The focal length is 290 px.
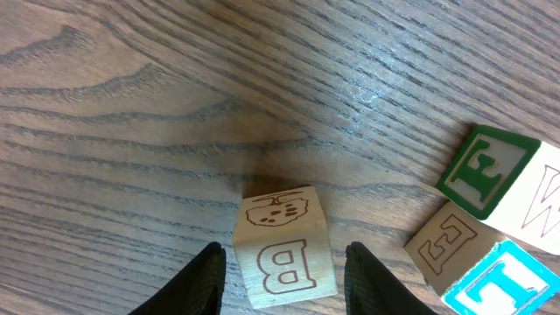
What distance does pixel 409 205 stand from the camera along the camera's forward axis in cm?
11.9

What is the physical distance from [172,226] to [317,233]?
2.66 inches

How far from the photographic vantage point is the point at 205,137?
11.1 cm

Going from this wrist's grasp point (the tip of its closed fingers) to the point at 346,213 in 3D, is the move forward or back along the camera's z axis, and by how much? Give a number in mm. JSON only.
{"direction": "forward", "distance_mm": 25}

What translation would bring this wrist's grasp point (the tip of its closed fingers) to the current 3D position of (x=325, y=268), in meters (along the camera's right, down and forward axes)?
(0.015, 0.001, -0.006)

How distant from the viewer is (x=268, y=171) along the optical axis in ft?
0.376

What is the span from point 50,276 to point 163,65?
4.32 inches

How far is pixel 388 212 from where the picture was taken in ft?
0.393

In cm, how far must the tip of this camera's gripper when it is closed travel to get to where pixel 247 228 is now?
1.6

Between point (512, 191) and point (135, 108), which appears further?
point (135, 108)

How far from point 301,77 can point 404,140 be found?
4.8 cm

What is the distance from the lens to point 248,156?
4.45 inches

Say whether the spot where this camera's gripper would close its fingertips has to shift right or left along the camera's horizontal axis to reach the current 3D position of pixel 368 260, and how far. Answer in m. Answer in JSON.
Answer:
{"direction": "right", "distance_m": 0.025}

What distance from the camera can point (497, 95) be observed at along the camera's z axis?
0.352ft

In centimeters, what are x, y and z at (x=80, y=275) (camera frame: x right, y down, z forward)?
(-9.1, 5.3, 12.8)

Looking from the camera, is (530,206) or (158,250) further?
(158,250)

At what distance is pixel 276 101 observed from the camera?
10.7 centimetres

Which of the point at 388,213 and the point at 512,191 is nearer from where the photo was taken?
the point at 512,191

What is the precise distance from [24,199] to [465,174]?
0.176 metres

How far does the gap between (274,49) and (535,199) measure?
97 mm

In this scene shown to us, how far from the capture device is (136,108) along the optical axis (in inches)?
4.25

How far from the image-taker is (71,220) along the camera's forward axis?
120 millimetres

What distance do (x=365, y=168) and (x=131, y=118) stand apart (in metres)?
0.094

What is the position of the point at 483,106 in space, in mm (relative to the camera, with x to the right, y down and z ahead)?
(78, -20, 108)

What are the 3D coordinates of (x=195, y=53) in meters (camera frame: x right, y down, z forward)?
(-0.031, -0.038, 0.103)
